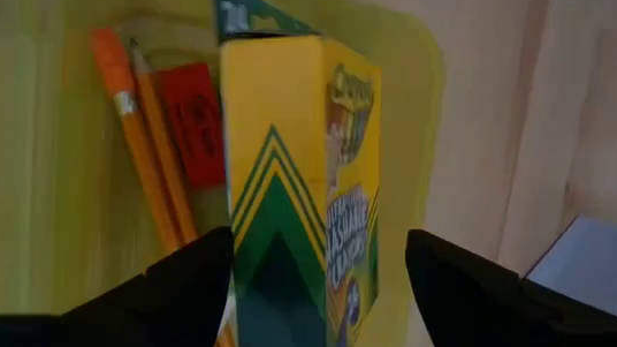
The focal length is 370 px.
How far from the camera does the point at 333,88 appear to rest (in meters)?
0.09

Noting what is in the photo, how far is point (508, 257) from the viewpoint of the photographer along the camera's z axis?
232 millimetres

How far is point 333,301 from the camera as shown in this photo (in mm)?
95

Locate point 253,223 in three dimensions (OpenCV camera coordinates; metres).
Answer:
(-0.013, 0.012, 0.090)

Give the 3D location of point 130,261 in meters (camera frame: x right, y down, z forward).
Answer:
(-0.073, 0.036, 0.149)

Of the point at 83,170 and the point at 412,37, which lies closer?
the point at 83,170

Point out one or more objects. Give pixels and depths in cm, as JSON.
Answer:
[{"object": "yellow-green crayon box", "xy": [296, 193], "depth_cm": 8.7}, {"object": "orange pencil", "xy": [141, 157], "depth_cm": 14.3}]

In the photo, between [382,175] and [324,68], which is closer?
[324,68]

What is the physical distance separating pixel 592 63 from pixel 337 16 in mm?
176

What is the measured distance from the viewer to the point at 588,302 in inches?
8.21

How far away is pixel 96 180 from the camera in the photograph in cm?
14.1

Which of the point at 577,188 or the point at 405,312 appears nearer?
the point at 405,312

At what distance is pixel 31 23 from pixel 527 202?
0.27 m

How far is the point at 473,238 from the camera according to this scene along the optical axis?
0.22 m

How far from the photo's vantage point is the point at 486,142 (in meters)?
0.21

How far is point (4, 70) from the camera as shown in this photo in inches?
5.03

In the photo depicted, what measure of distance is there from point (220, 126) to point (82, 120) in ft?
0.17

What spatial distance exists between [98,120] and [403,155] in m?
0.14
